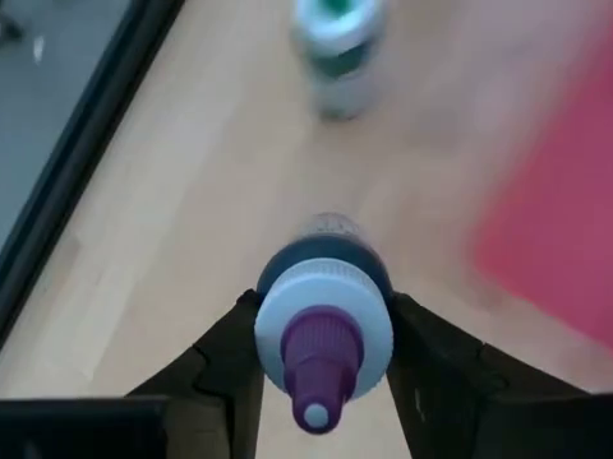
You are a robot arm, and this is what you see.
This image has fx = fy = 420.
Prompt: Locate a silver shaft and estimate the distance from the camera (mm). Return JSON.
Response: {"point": null, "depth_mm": null}

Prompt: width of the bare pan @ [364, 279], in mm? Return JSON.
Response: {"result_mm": null}

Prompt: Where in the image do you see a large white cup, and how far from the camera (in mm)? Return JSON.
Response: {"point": null, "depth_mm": null}

